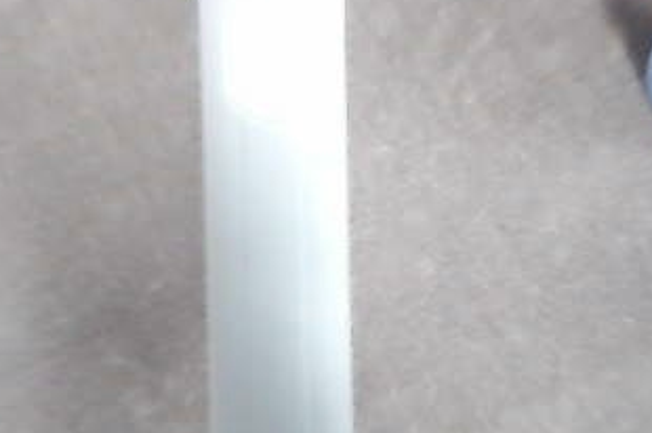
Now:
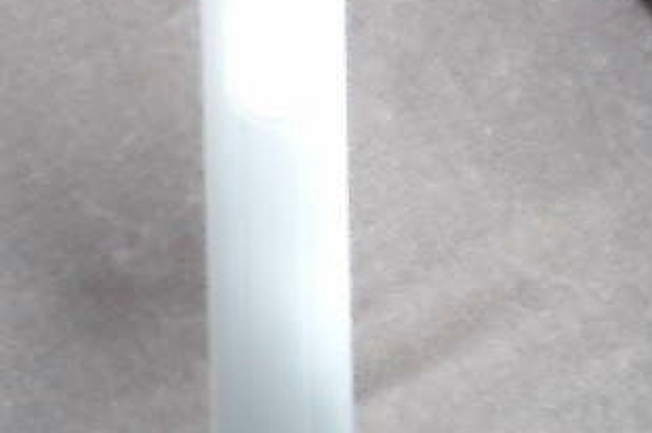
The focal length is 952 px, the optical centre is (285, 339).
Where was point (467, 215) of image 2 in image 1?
[511, 381]
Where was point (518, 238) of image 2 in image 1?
[564, 409]
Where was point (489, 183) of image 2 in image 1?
[534, 348]
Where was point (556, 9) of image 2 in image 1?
[609, 162]
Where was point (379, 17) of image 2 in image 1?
[423, 165]
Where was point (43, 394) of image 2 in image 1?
out of view
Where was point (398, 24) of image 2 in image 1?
[443, 172]
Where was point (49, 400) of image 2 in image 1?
out of view
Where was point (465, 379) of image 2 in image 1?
out of view
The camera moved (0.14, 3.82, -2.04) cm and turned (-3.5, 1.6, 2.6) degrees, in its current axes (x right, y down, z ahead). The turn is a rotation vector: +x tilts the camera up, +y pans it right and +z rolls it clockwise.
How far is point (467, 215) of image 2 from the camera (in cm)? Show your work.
Same point in image 1: (511, 381)
Lens distortion: small
Without the rotation = (511, 381) rotated by (3.5, -1.6, -2.6) degrees = (483, 313)
Disparity in y = 313 - 215 = 98 px
Pixels from centre = 313 - 339 = -26 px
Depth = (focal length · move down - pixels from centre · move ahead) / disparity = (952 · 3.82 - (-26) · (-2.04)) / 98 = (3636.64 - 53.04) / 98 = 3583.6 / 98 = 36.6 cm
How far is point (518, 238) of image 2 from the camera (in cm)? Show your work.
Same point in image 1: (564, 409)
Lens distortion: small
Without the rotation = (564, 409) rotated by (3.5, -1.6, -2.6) degrees = (536, 338)
Disparity in y = 338 - 238 = 100 px
Pixels from centre = 338 - 339 = -1 px
Depth = (focal length · move down - pixels from centre · move ahead) / disparity = (952 · 3.82 - (-1) · (-2.04)) / 100 = (3636.64 - 2.04) / 100 = 3634.6 / 100 = 36.3 cm
